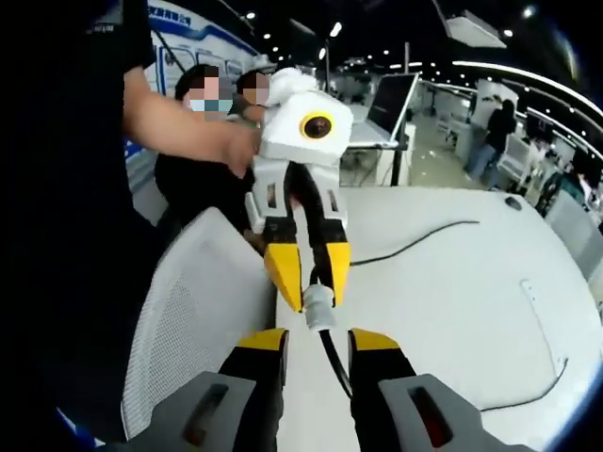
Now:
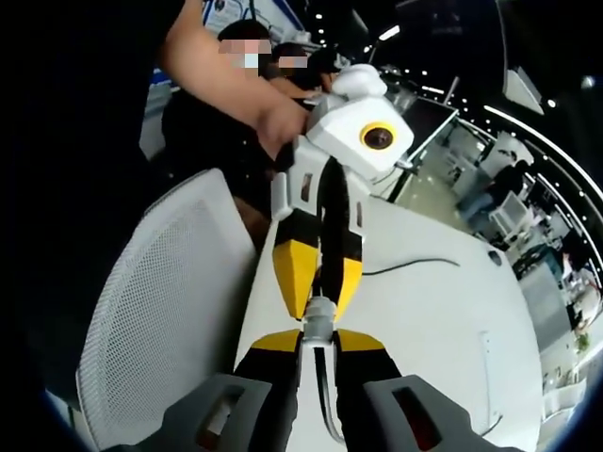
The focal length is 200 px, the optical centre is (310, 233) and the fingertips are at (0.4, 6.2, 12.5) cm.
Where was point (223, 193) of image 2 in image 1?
[225, 226]
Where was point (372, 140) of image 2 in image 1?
[313, 131]
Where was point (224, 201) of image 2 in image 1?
[228, 233]
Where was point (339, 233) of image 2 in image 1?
[316, 223]
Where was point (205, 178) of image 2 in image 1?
[204, 219]
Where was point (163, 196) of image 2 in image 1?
[170, 245]
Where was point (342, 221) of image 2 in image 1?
[317, 213]
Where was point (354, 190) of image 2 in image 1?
[322, 181]
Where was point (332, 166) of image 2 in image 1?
[292, 169]
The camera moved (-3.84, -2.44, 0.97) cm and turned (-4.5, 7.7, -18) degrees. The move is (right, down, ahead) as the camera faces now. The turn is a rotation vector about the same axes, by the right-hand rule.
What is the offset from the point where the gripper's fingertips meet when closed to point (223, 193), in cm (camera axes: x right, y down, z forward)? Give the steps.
Match in image 1: (225, 226)
Lens distortion: small
With the camera's turn undone = (225, 226) rotated by (4.5, -7.7, 18) degrees = (200, 177)
Shift in x = 200 - 223 = -23 px
Pixels from centre = 200 - 310 = -110 px
Depth = (focal length × move right - pixels from centre × move ahead) / shift = (200 × (-3.84) - (-110) × 0.97) / (-23) = (-768 - (-106.7)) / (-23) = -661.3 / (-23) = 28.8 cm
Right of the camera ≈ -13.5 cm
Down from the camera ≈ -6.3 cm
From the fingertips = (right, down, depth) - fingertips = (-13.5, -6.3, 28.8) - (0.4, 6.2, 12.5) = (-13.9, -12.5, 16.3) cm
Between the fingers? no
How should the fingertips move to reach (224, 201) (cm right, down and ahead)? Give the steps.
Match in image 1: (228, 233)
Lens distortion: small
With the camera's turn undone = (228, 233) rotated by (4.5, -7.7, 18) degrees = (201, 185)
Shift in x = 201 - 224 = -23 px
Pixels from centre = 201 - 310 = -109 px
Depth = (focal length × move right - pixels from centre × move ahead) / shift = (200 × (-3.84) - (-109) × 0.97) / (-23) = (-768 - (-105.73)) / (-23) = -662.27 / (-23) = 28.8 cm
Right of the camera ≈ -13.3 cm
Down from the camera ≈ -4.9 cm
From the fingertips = (right, down, depth) - fingertips = (-13.3, -4.9, 28.8) - (0.4, 6.2, 12.5) = (-13.7, -11.1, 16.3) cm
Between the fingers? no
